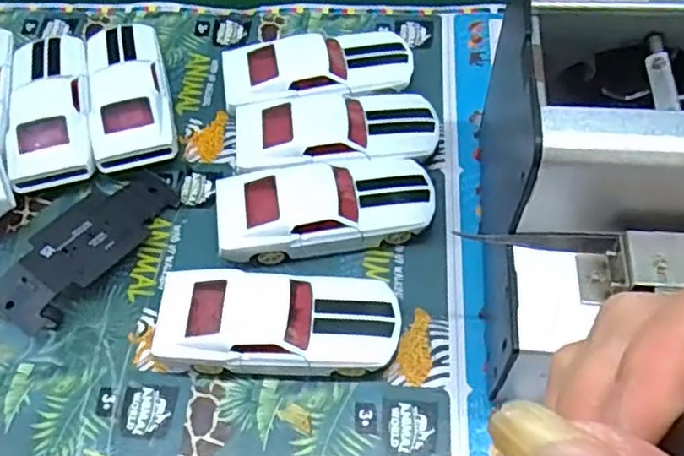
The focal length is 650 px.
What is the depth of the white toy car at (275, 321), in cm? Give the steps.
Edges: (156, 318), (402, 328)
Actual span ≈ 13.4 cm
Span in pixels = √((402 - 156)² + (328 - 318)²) = 246 px
Depth = focal length × actual span / span in pixels = 650 × 13.4 / 246 = 35.4 cm
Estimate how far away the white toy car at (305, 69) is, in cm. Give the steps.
Edges: (223, 75), (413, 55)
Actual span ≈ 13.3 cm
Span in pixels = √((413 - 223)² + (75 - 55)²) = 191 px
Depth = focal length × actual span / span in pixels = 650 × 13.3 / 191 = 45.3 cm
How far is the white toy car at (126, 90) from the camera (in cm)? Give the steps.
Edges: (113, 27), (138, 167)
Actual span ≈ 9.9 cm
Span in pixels = √((138 - 113)² + (167 - 27)²) = 142 px
Depth = focal length × actual span / span in pixels = 650 × 9.9 / 142 = 45.3 cm
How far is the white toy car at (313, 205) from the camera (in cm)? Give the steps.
Edges: (217, 224), (434, 194)
Actual span ≈ 13.3 cm
Span in pixels = √((434 - 217)² + (224 - 194)²) = 219 px
Depth = focal length × actual span / span in pixels = 650 × 13.3 / 219 = 39.5 cm
